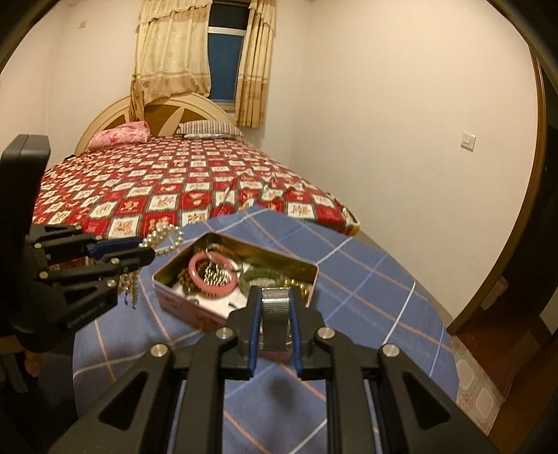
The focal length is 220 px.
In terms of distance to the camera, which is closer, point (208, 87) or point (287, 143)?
point (208, 87)

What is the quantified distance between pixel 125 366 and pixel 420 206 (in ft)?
4.98

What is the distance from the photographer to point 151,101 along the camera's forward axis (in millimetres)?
1596

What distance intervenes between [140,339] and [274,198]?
511 mm

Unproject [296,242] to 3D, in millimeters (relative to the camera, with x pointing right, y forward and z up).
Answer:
(52, 446, -10)

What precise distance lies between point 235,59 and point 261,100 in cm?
63.5

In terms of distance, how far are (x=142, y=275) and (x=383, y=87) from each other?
1807mm

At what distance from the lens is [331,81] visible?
1639 millimetres

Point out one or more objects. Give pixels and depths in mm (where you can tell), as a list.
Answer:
- pink bangle (212, 272)
- silver wristwatch (275, 307): 108 mm
- pearl bead bracelet (163, 235)
- open tin box (167, 297): 244 mm

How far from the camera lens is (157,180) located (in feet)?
2.23

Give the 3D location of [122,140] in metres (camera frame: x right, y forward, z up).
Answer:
(-1.307, 1.376, 0.852)

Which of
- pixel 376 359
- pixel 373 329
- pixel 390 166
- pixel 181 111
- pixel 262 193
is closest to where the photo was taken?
pixel 376 359

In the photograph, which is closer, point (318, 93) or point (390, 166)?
point (390, 166)

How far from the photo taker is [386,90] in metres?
1.14

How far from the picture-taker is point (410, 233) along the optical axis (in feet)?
4.01

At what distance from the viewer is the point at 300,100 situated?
218.2 centimetres

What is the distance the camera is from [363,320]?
292mm

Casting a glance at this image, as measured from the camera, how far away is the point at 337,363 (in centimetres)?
5.7
